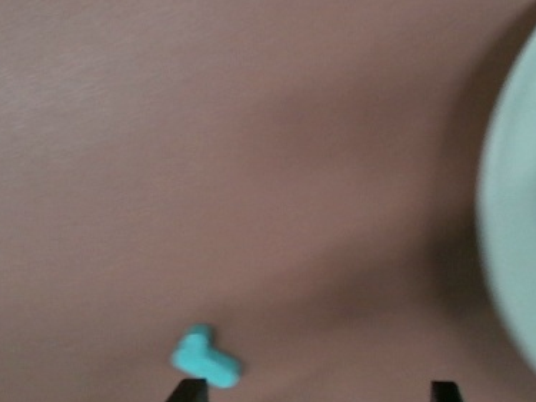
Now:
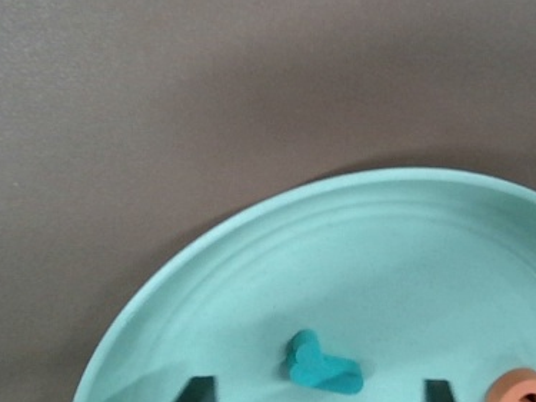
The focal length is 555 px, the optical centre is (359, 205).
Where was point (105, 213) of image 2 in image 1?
out of view
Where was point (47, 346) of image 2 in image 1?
[421, 112]
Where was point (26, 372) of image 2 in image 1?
[403, 137]
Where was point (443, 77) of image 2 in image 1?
out of view
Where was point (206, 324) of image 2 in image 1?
out of view
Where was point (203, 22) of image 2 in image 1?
out of view
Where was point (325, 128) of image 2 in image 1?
out of view
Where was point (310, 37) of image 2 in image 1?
out of view
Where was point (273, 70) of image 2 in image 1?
out of view
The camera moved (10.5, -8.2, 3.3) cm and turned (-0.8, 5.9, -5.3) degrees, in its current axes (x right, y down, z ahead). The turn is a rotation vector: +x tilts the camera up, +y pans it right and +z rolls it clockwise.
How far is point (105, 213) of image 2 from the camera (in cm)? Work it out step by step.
Same point in image 1: out of view, so can't triangulate
Depth by eye ≈ 16.8 cm
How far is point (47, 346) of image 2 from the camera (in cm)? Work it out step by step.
Same point in image 1: (421, 112)
Lens distortion: small
With the camera's turn undone = (421, 112) rotated by (0.8, -5.9, 5.3) degrees = (372, 108)
Shift in x = 372 − 47 = 325 px
Pixels from centre = 372 − 359 = 13 px
Depth = (focal length × move right − pixels from centre × move ahead) / shift = (555 × 10.5 − 13 × 3.3) / 325 = (5827.5 − 42.9) / 325 = 5784.6 / 325 = 17.8 cm
